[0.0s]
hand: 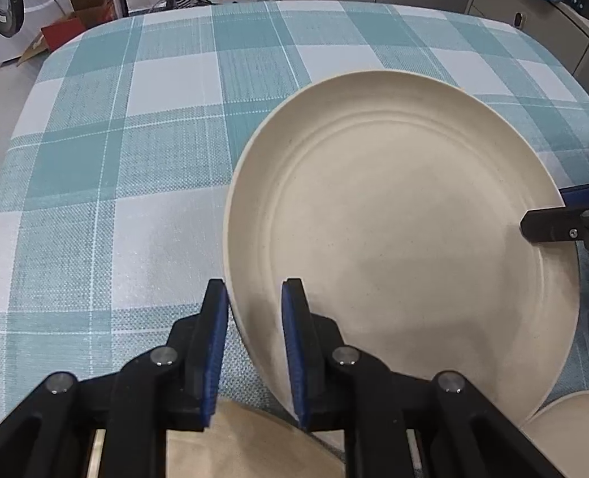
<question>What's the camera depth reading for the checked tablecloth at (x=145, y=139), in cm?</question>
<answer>The camera sees the checked tablecloth at (x=145, y=139) at a depth of 21.4 centimeters.</answer>
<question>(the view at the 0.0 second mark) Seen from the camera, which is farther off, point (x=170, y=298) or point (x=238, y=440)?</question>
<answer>Of point (x=170, y=298) and point (x=238, y=440), the one sitting further away is point (x=170, y=298).</answer>
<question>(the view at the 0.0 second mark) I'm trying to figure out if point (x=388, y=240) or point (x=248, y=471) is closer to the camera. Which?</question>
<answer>Of point (x=388, y=240) and point (x=248, y=471), nearest the camera position is point (x=248, y=471).</answer>
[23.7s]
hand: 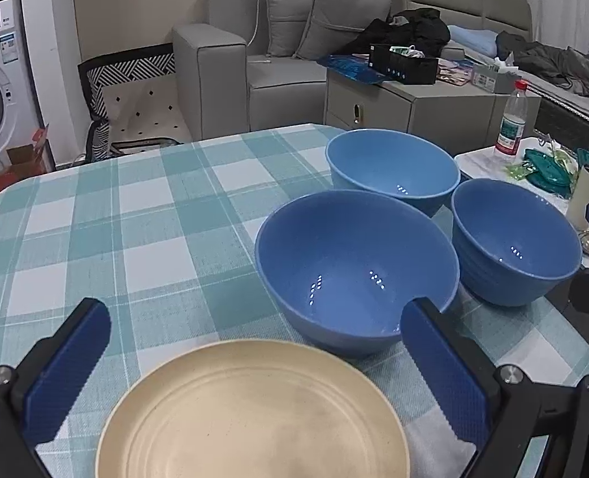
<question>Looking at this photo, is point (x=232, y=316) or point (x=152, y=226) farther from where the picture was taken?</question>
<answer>Out of point (x=232, y=316) and point (x=152, y=226), the one further from the camera is point (x=152, y=226).</answer>
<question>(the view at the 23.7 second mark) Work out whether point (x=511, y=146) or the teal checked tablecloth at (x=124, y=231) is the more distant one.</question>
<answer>Out of point (x=511, y=146) and the teal checked tablecloth at (x=124, y=231), the one further from the camera is point (x=511, y=146).</answer>
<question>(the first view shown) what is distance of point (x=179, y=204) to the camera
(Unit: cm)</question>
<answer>Point (x=179, y=204) has a depth from the camera of 19.4 centimeters.</answer>
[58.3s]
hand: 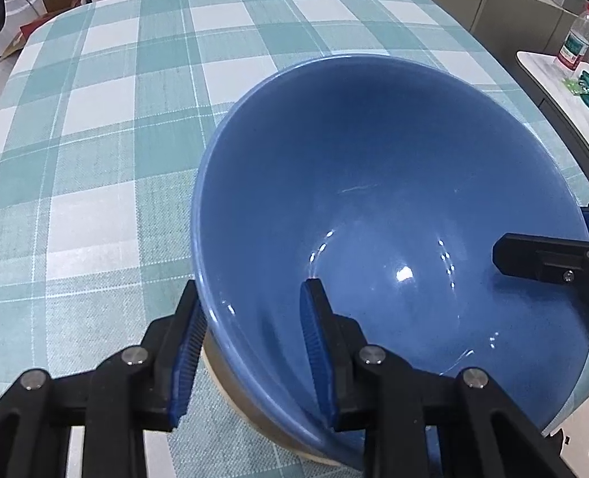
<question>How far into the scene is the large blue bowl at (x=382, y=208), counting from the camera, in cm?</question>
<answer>The large blue bowl at (x=382, y=208) appears at a camera distance of 18.4 centimeters.</answer>
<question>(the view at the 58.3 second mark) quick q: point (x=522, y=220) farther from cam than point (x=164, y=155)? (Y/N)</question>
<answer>N.</answer>
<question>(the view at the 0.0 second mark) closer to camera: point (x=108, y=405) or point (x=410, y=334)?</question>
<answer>Looking at point (x=108, y=405) and point (x=410, y=334), the camera sits closer to point (x=108, y=405).</answer>
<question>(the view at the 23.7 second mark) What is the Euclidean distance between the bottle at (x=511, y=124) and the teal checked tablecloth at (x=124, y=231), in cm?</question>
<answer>Between the bottle at (x=511, y=124) and the teal checked tablecloth at (x=124, y=231), the distance is 85.0 centimeters.</answer>
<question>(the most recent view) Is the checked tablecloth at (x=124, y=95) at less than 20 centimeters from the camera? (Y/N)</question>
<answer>N.</answer>
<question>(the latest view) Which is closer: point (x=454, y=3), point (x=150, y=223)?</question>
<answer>Of the two, point (x=454, y=3) and point (x=150, y=223), the one nearest the camera is point (x=150, y=223).</answer>
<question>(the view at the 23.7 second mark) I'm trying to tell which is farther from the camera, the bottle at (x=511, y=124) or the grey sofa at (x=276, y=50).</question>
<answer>Of the two, the bottle at (x=511, y=124) and the grey sofa at (x=276, y=50), the farther is the grey sofa.</answer>
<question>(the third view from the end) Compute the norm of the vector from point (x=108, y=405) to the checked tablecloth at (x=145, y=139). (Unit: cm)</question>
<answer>The distance from point (x=108, y=405) to the checked tablecloth at (x=145, y=139) is 19.2 centimeters.</answer>
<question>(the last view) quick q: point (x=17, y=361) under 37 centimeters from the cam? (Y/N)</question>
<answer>Y.</answer>
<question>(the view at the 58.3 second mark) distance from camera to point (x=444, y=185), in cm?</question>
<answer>Judging by eye, point (x=444, y=185) is 17.4 centimeters from the camera.</answer>
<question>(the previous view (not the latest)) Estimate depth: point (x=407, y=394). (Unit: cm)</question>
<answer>Point (x=407, y=394) sits 26.0 centimeters from the camera.</answer>
